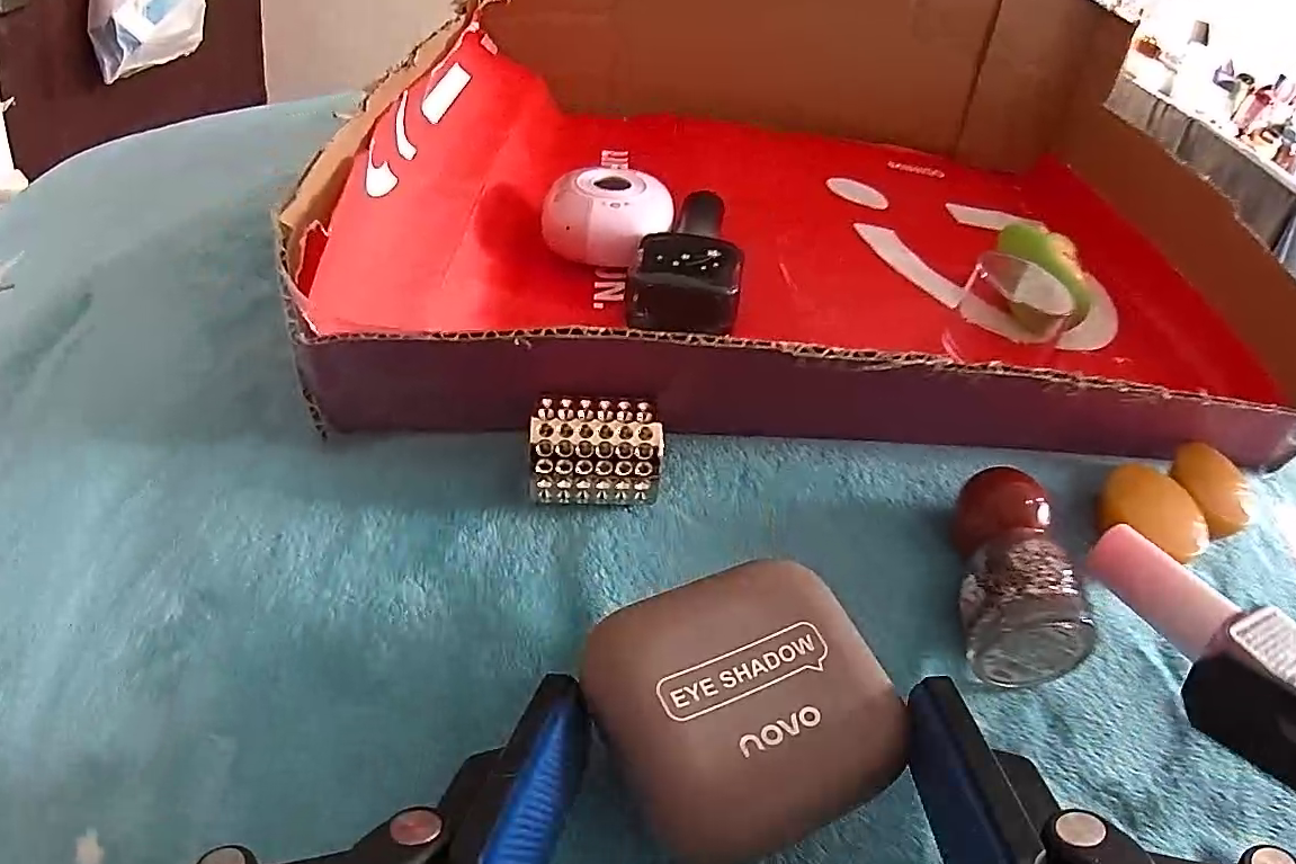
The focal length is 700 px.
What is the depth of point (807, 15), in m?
0.304
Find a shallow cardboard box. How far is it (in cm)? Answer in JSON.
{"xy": [807, 382], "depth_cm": 16.5}
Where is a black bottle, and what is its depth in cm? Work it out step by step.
Pixel: (689, 281)
Endpoints: (638, 258), (742, 267)
Size in pixels = sqrt((742 - 638)^2 + (267 - 258)^2) = 104 px
Physical size ≈ 3.2 cm
Distance from the camera = focal length * physical size / size in pixels = 700 * 3.2 / 104 = 21.5 cm
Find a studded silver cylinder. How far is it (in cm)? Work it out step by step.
Pixel: (596, 455)
Endpoints: (529, 451), (664, 451)
Size in pixels = 664 - 529 = 135 px
Physical size ≈ 3.1 cm
Distance from the camera = focal length * physical size / size in pixels = 700 * 3.1 / 135 = 16.1 cm
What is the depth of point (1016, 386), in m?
0.170
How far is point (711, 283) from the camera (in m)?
0.199
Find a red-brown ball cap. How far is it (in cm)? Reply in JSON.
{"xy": [1000, 507], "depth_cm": 16.6}
